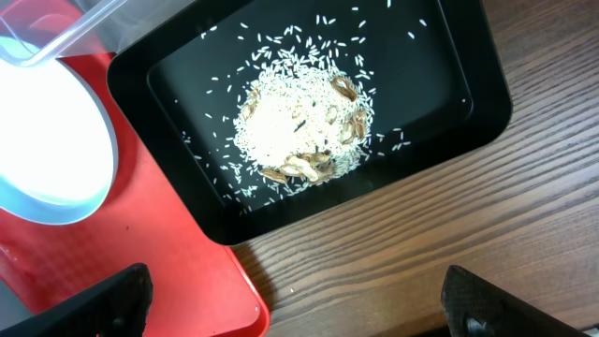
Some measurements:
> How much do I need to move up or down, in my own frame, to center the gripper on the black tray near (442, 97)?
2.0 cm up
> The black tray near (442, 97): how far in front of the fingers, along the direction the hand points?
18.2 cm
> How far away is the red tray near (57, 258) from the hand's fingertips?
40.6 cm
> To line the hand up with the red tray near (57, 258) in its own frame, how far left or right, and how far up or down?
29.3 cm to the left, 18.2 cm down
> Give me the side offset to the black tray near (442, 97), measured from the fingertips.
12.0 cm to the right
